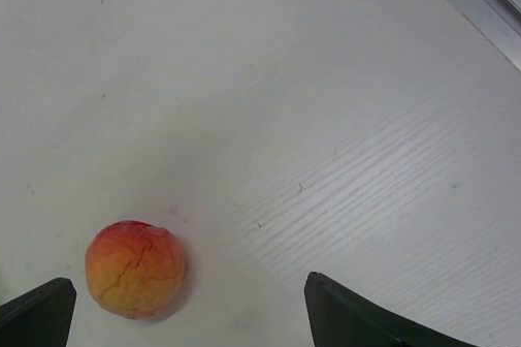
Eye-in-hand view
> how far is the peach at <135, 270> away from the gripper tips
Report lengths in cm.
10.5 cm
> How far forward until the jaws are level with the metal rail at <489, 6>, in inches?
7.4 in
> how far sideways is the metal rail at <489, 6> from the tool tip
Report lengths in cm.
right: 18.6 cm
